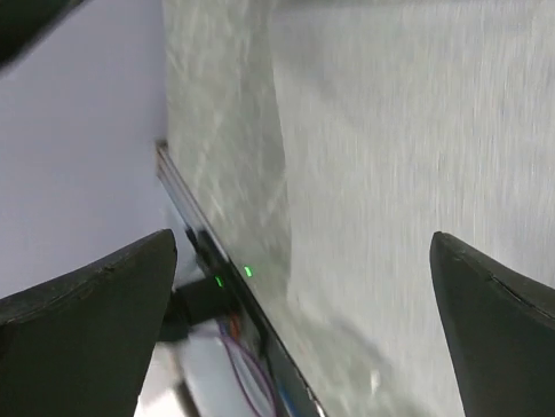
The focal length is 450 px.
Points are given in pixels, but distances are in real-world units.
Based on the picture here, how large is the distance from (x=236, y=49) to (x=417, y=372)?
325 mm

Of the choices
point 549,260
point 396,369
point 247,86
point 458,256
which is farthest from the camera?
point 247,86

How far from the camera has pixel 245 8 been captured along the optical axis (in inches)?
15.59

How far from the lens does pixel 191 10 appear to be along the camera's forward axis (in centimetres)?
50.9

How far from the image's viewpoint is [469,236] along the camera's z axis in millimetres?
234

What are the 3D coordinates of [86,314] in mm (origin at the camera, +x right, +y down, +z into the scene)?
(-40, 22, 99)

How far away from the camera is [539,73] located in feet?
0.587

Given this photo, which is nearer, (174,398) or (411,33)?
(411,33)

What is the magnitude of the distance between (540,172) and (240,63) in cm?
31.0

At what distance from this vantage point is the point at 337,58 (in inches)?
11.70

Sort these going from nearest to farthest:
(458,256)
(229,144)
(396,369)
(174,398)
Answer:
(458,256), (396,369), (229,144), (174,398)

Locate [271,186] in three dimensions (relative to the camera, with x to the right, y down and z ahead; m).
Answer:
(-0.005, -0.022, 0.436)

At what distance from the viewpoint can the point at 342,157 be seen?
31.7cm

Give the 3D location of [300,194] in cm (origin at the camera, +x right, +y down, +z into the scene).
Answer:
(2.0, -1.2, 38.1)

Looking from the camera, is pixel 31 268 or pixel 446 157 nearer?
pixel 446 157

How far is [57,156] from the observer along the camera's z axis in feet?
2.272

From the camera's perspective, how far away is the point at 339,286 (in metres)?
0.364

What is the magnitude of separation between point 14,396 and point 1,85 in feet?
2.057

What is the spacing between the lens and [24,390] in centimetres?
8.0

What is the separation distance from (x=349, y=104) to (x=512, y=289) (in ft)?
0.730

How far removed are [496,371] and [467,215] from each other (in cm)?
15.1

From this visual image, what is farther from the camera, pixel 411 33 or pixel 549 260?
pixel 411 33

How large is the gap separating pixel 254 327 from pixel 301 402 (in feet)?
0.331
